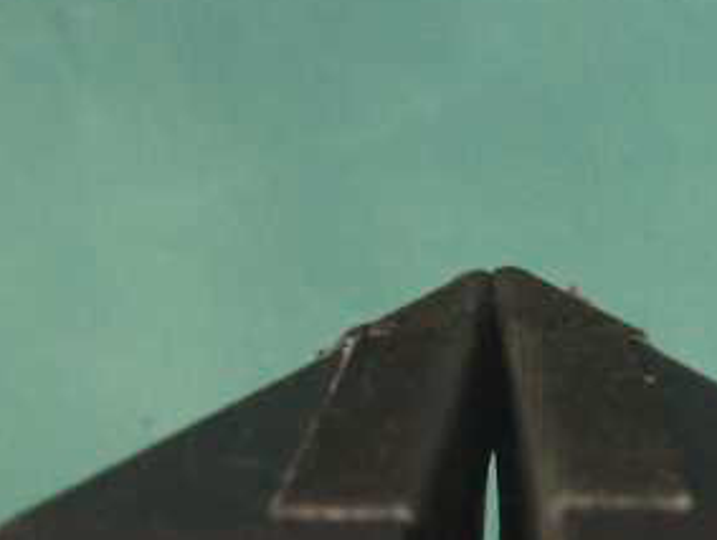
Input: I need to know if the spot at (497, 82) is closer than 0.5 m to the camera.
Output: Yep
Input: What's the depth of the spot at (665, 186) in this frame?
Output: 0.264 m
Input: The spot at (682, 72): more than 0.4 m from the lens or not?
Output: Nope
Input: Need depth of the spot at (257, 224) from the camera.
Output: 0.264 m
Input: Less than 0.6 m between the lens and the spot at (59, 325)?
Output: Yep
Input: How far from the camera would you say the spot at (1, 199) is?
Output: 0.264 m
